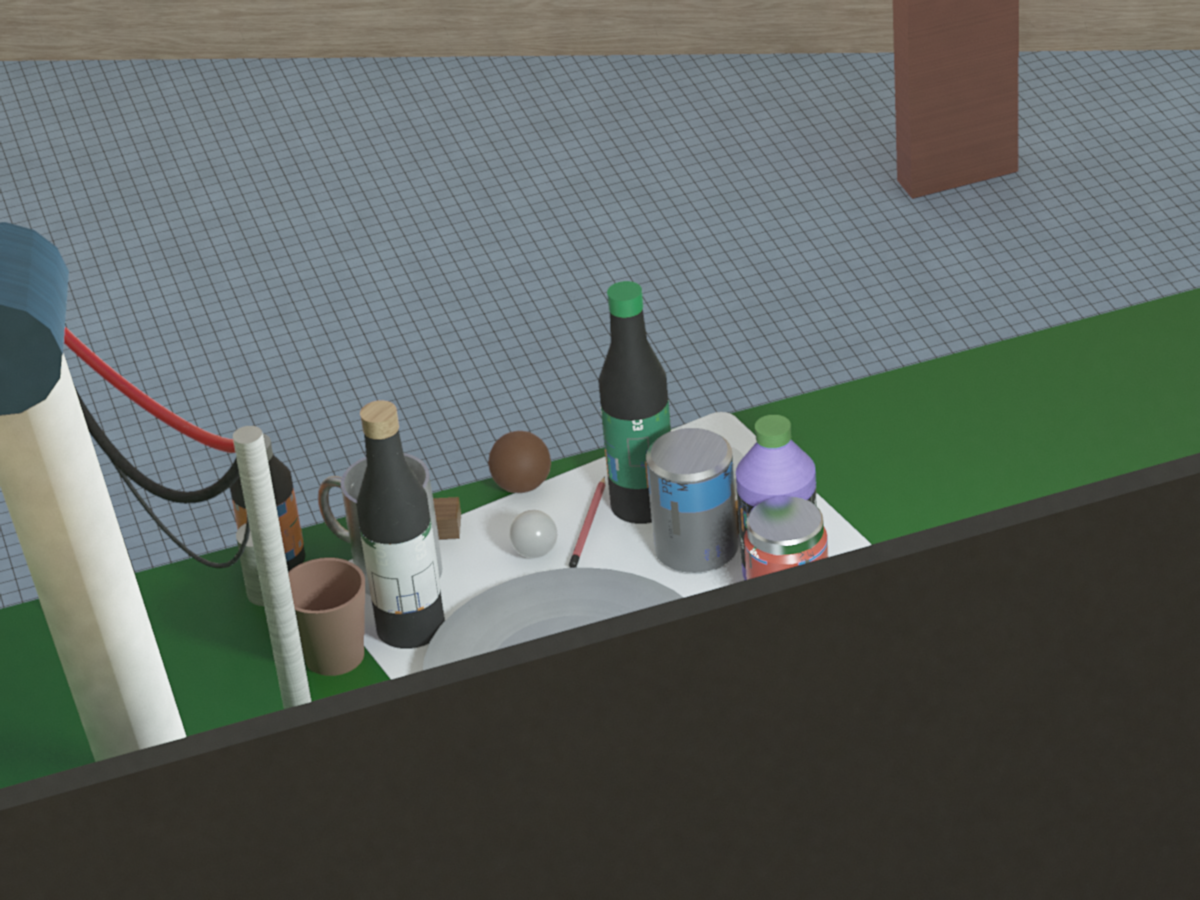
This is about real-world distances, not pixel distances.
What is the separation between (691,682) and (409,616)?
0.587 meters

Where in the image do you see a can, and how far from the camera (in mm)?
(692, 500), 2649 mm

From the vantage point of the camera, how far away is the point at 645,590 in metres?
2.671

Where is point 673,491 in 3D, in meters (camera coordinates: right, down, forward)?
(0.063, 0.035, 2.647)

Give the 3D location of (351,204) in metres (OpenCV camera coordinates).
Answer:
(-0.395, -0.390, 4.936)

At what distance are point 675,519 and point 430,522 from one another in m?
0.216

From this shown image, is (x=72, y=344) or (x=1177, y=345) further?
(x=1177, y=345)

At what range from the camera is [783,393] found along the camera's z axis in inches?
174.91

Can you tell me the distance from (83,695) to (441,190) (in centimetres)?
287.7

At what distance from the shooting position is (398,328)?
4.650 m

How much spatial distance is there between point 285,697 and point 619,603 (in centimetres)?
35.2

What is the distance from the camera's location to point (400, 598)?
2.620 metres

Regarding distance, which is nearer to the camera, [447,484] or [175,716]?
[175,716]

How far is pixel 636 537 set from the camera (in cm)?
275.1

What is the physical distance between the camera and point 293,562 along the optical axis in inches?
108.09

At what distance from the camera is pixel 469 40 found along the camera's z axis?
5.262m

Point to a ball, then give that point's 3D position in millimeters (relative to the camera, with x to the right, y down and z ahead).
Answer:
(519, 461), at (-72, 10, 2777)

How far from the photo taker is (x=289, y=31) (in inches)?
208.37

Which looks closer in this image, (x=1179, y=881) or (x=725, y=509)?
(x=1179, y=881)
